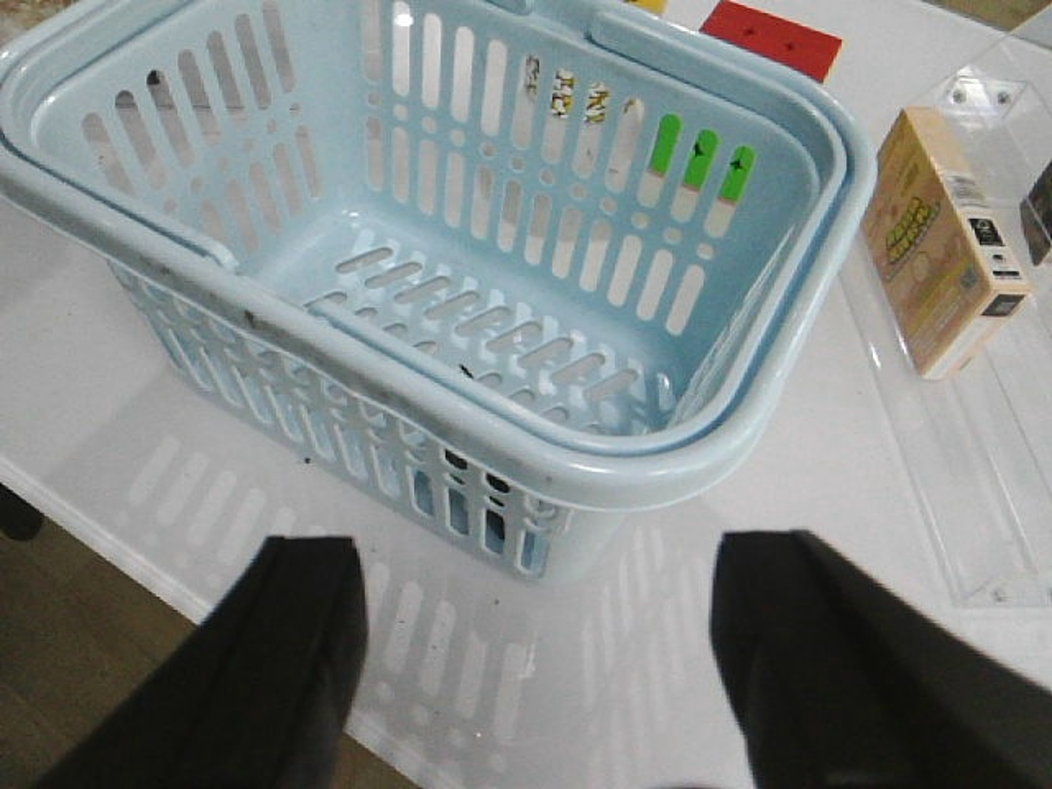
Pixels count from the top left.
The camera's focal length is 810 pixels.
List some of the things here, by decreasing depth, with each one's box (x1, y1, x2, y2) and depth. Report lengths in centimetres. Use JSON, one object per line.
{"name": "red box", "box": [700, 0, 842, 82], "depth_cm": 53.8}
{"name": "light blue plastic basket", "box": [0, 0, 874, 579], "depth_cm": 49.7}
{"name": "clear plastic tray", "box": [843, 36, 1052, 607], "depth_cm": 47.9}
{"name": "orange cardboard box", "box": [863, 107, 1031, 380], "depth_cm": 46.5}

